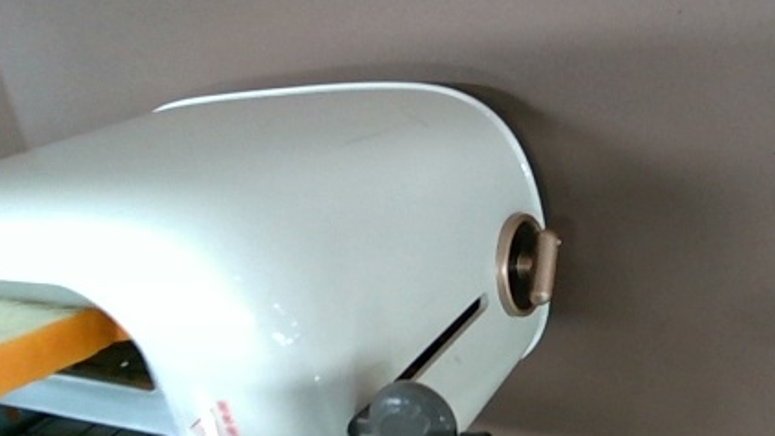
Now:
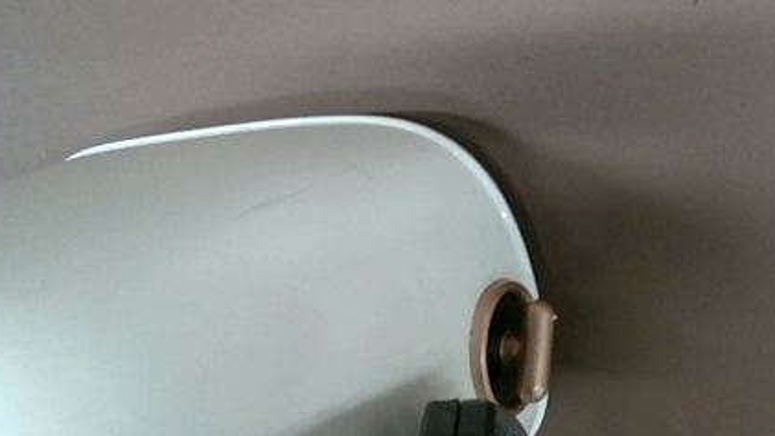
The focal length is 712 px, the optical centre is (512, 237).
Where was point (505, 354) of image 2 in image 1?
[520, 268]
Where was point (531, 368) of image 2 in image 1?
[539, 279]
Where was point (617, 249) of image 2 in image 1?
[610, 197]
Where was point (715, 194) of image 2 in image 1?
[686, 157]
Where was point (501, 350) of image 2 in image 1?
[517, 265]
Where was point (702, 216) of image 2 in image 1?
[676, 174]
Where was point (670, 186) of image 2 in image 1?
[654, 150]
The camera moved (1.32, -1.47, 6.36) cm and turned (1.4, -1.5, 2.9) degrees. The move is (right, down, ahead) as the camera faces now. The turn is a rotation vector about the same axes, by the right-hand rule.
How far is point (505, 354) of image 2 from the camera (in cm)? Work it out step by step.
Match in image 1: (520, 268)
Lens distortion: small
With the camera's turn undone = (520, 268) rotated by (-1.4, 1.5, -2.9) degrees = (541, 285)
Parallax in y = 285 - 354 = -69 px
Pixels from centre = 285 - 237 = 48 px
Depth = (focal length * move down - pixels from centre * move ahead) / parallax = (712 * (-1.47) - 48 * 6.36) / (-69) = (-1046.64 - 305.28) / (-69) = -1351.92 / (-69) = 19.6 cm
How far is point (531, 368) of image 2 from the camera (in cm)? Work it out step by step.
Match in image 1: (539, 279)
Lens distortion: small
With the camera's turn undone = (539, 279) rotated by (-1.4, 1.5, -2.9) degrees = (560, 295)
Parallax in y = 295 - 368 = -73 px
Pixels from centre = 295 - 237 = 58 px
Depth = (focal length * move down - pixels from centre * move ahead) / parallax = (712 * (-1.47) - 58 * 6.36) / (-73) = (-1046.64 - 368.88) / (-73) = -1415.52 / (-73) = 19.4 cm
